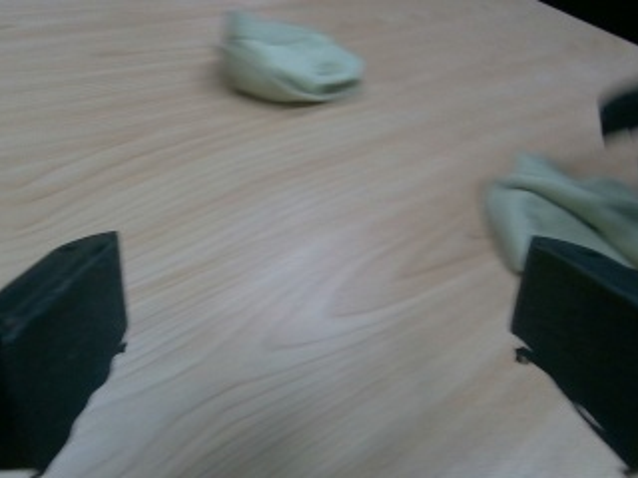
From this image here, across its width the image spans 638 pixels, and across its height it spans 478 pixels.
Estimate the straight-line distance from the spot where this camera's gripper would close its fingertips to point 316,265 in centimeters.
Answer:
6.8

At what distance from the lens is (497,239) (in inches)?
8.64

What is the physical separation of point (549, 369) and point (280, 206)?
13.8cm

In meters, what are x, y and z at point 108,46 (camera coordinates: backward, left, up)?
(-0.274, 0.140, 0.128)

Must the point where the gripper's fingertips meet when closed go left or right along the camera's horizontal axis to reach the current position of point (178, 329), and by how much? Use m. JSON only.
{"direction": "left", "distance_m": 0.048}

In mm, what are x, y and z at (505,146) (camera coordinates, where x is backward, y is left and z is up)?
(-285, -117, 59)

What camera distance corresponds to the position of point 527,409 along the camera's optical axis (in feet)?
0.519

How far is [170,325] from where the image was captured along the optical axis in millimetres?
148

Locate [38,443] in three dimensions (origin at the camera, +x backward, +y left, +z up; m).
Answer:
(-0.061, 0.042, -0.031)

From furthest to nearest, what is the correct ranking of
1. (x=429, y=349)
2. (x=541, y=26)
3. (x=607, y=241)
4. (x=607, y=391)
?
1. (x=541, y=26)
2. (x=607, y=241)
3. (x=429, y=349)
4. (x=607, y=391)

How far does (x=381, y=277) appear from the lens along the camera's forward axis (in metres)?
0.186

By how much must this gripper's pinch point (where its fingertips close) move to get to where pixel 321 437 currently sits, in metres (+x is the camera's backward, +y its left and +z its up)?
(-0.021, -0.002, -0.054)

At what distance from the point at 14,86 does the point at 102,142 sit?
71mm

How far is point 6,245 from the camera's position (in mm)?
154

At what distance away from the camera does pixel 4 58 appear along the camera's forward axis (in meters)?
0.240

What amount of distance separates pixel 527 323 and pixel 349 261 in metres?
0.100

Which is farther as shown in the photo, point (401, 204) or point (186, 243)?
point (401, 204)

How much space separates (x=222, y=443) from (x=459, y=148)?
21.9 centimetres

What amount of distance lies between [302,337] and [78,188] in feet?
0.390

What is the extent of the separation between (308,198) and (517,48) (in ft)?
1.062

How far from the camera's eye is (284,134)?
0.244 metres

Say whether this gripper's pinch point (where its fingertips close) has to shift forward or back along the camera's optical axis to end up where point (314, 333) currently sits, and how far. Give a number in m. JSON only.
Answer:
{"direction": "forward", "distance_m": 0.046}

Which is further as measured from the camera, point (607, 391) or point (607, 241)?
point (607, 241)

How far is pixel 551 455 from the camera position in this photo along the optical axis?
14.8 centimetres

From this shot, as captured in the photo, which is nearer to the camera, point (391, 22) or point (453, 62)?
point (453, 62)

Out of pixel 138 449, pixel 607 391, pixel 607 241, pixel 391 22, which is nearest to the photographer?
pixel 607 391

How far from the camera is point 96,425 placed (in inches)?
4.76
